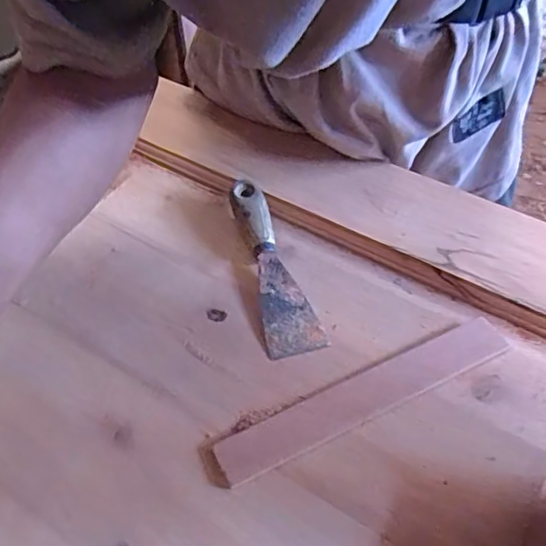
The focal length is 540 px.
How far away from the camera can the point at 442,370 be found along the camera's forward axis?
1.323ft

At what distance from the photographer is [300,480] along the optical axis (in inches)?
13.88

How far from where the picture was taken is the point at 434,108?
488 mm

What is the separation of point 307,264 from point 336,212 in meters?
0.07

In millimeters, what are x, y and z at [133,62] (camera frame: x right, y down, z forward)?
(-91, -136, 360)

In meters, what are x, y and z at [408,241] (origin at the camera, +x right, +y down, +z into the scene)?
(0.119, -0.027, 0.479)

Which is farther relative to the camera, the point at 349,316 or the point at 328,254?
the point at 328,254

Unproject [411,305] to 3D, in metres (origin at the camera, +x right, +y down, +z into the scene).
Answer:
(0.114, 0.027, 0.449)

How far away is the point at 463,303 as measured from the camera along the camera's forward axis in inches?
17.58

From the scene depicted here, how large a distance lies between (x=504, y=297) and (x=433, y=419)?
0.13m

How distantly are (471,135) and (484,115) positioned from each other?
0.02 meters

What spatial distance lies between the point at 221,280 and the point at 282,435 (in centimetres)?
14.9

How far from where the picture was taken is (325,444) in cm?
36.6

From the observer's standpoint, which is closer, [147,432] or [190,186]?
[147,432]

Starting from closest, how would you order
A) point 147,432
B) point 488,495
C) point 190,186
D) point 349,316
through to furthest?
point 488,495, point 147,432, point 349,316, point 190,186

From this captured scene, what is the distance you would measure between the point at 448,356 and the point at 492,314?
0.06m

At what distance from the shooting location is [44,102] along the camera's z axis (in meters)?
0.34

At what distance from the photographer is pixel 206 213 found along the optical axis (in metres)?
0.52

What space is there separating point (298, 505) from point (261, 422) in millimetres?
61

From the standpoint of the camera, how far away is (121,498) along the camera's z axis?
1.149 ft

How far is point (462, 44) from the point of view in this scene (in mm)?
460

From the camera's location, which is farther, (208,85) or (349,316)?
(208,85)

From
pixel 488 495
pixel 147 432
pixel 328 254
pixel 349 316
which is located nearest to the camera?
pixel 488 495
